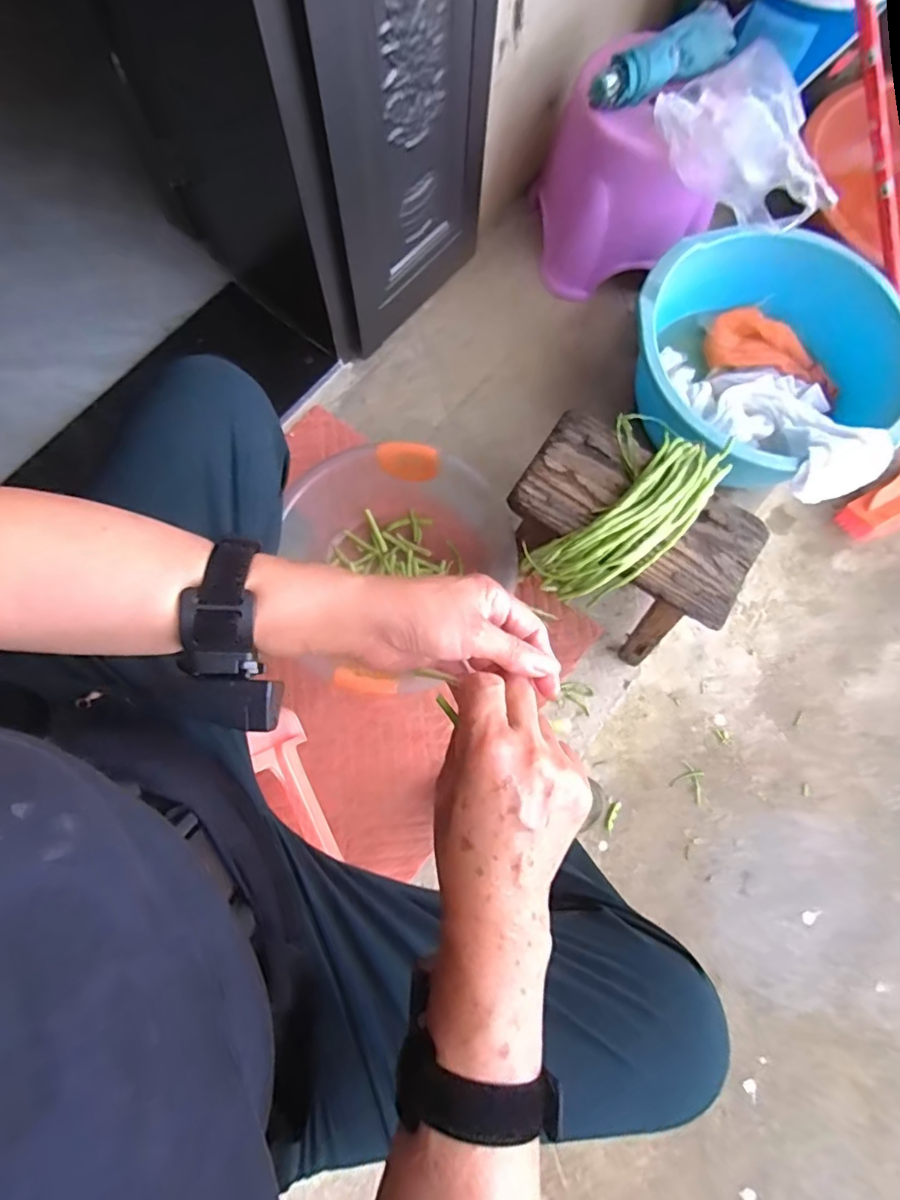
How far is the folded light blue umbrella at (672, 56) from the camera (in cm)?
62.4
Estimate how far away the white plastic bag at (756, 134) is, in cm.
65.4
